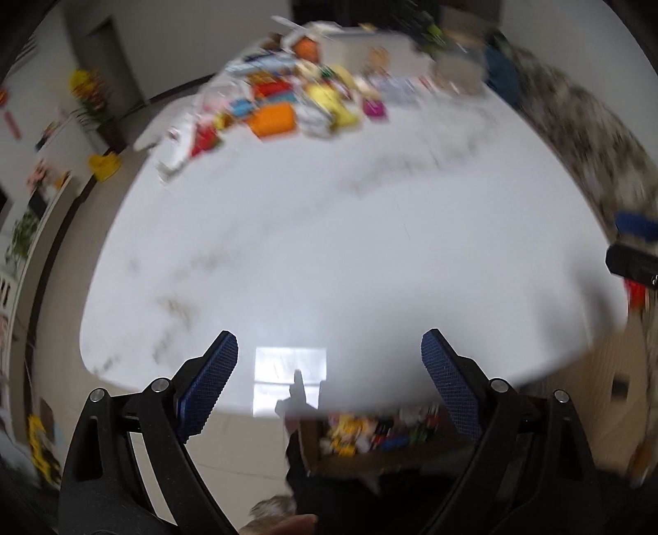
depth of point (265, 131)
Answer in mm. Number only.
321
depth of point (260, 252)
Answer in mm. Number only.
237
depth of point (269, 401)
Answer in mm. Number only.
173
